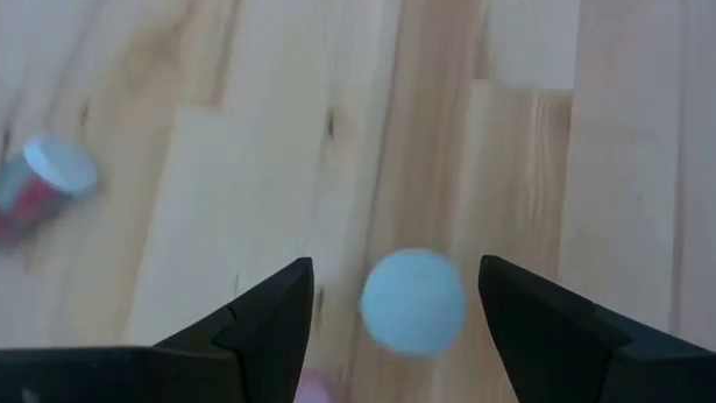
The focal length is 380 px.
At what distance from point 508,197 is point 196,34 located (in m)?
0.162

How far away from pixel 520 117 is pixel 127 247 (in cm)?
18.1

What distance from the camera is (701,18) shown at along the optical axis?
0.530ft

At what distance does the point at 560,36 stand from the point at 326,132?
0.112 metres

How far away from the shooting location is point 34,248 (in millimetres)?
169

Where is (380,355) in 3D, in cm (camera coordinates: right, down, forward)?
(0.9, 6.2, 15.0)

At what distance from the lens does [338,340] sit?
15.2 cm

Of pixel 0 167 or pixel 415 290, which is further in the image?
pixel 0 167

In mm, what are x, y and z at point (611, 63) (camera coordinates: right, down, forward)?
(110, -60, 162)

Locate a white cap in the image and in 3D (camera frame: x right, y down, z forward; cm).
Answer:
(410,301), at (1.3, 2.5, 9.4)

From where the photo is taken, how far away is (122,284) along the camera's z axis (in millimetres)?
163

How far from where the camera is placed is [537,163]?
0.157 meters

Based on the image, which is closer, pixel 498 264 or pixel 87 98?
pixel 498 264

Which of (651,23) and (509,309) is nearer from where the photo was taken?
(509,309)

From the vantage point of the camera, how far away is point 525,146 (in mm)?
159

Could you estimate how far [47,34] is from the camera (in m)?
0.188

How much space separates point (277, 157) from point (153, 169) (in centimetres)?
5.8

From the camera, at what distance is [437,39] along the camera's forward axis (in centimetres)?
17.0
